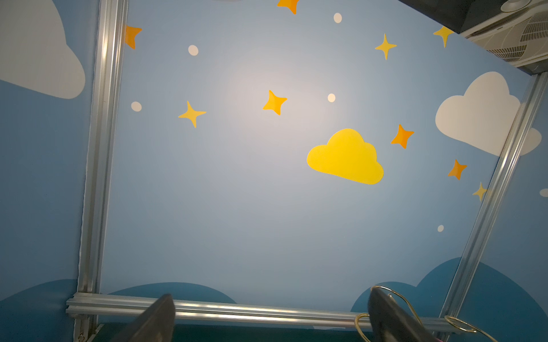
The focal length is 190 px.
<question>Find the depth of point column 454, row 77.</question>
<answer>It's roughly 570 millimeters from the lens.</answer>
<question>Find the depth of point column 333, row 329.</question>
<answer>It's roughly 647 millimeters from the lens.</answer>
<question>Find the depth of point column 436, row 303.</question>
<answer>It's roughly 747 millimeters from the lens.</answer>
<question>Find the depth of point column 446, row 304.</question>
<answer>It's roughly 746 millimeters from the lens.</answer>
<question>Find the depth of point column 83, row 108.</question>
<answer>It's roughly 393 millimeters from the lens.</answer>
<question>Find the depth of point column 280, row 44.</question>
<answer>It's roughly 467 millimeters from the lens.</answer>
